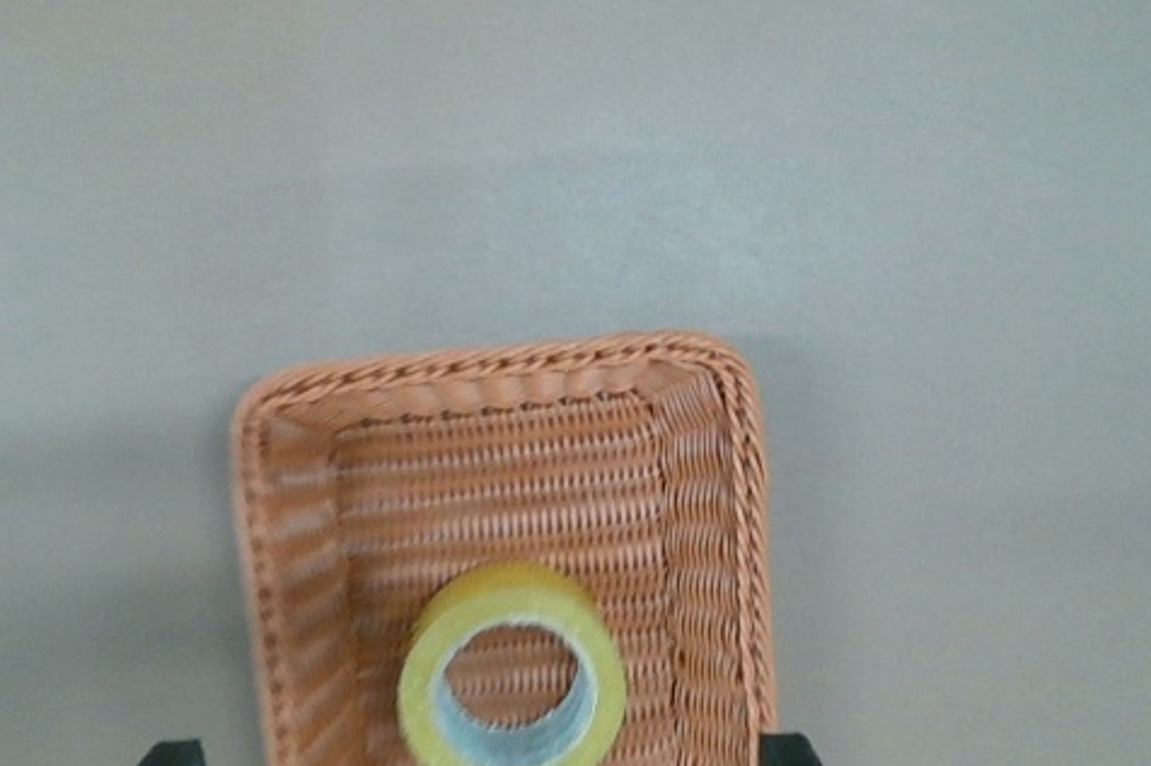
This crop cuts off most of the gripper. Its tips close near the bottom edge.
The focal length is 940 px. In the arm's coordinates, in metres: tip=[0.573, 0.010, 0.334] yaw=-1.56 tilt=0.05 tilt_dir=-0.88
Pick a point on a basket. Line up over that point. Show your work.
Basket: at (596, 457)
Going straight down, the gripper lands at: (493, 473)
Error right in the image: about 0.054 m
Error up in the image: about 0.007 m
Image right, in the arm's axes = (cos(yaw), sin(yaw)) = (cos(-1.56), sin(-1.56)) = (0.011, -1.000)
Image up, in the arm's axes = (-sin(yaw), cos(yaw)) = (1.000, 0.011)
Move = error right * image right + error up * image up = 0.054 * (0.011, -1.000) + 0.007 * (1.000, 0.011) = (0.008, -0.054) m
Target = tip + move = (0.573, 0.010) + (0.008, -0.054) = (0.581, -0.044) m
Distance to move = sqrt(0.008^2 + (-0.054)^2) = 0.055 m
Lined up before moving (within 0.02 m)? 0.055 >= 0.02, so no
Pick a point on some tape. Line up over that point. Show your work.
Tape: at (494, 764)
Going straight down, the gripper lands at: (493, 473)
Error right in the image: about -0.002 m
Error up in the image: about -0.144 m
Image right, in the arm's axes = (cos(yaw), sin(yaw)) = (cos(-1.56), sin(-1.56)) = (0.011, -1.000)
Image up, in the arm's axes = (-sin(yaw), cos(yaw)) = (1.000, 0.011)
Move = error right * image right + error up * image up = -0.002 * (0.011, -1.000) + (-0.144) * (1.000, 0.011) = (-0.144, 0.000) m
Target = tip + move = (0.573, 0.010) + (-0.144, 0.000) = (0.429, 0.010) m
Distance to move = sqrt((-0.144)^2 + 0.000^2) = 0.144 m
Lined up before moving (within 0.02 m)? 0.144 >= 0.02, so no
